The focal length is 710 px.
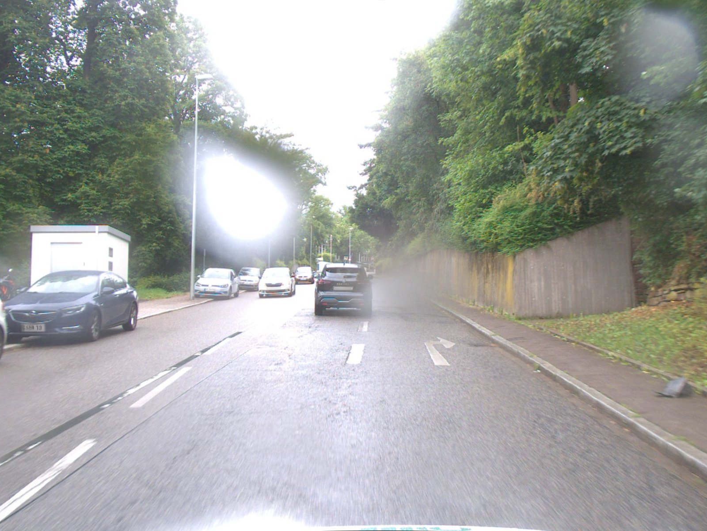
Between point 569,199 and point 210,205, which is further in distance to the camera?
point 210,205

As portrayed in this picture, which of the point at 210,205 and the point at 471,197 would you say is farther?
the point at 210,205

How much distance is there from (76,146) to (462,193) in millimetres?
20166

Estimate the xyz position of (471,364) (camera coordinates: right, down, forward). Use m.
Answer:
(1.88, 1.51, 11.33)

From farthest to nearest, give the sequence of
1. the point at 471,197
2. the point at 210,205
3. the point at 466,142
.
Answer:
the point at 210,205 > the point at 466,142 > the point at 471,197

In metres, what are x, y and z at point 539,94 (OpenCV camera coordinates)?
(4.33, -3.79, 16.43)

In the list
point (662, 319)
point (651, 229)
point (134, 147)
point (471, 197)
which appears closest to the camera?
point (662, 319)

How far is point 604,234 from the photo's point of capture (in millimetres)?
19398

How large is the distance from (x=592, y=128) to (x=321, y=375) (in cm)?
857

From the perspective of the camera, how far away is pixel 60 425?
712 cm

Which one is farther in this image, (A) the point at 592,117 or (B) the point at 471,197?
(B) the point at 471,197

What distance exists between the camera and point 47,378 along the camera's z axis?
10.1m

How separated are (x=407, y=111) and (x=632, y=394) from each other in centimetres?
3268

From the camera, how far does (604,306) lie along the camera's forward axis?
1923 cm

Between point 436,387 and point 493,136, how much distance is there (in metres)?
17.3

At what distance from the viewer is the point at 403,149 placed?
37977 millimetres

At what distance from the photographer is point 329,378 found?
9.80m

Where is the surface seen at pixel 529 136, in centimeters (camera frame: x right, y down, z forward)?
(528, -369, 2121)

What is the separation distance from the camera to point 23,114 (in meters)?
33.7

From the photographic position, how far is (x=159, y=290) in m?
38.0

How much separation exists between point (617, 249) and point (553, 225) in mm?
1865

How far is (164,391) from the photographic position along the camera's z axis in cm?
892

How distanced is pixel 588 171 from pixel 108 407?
504 inches
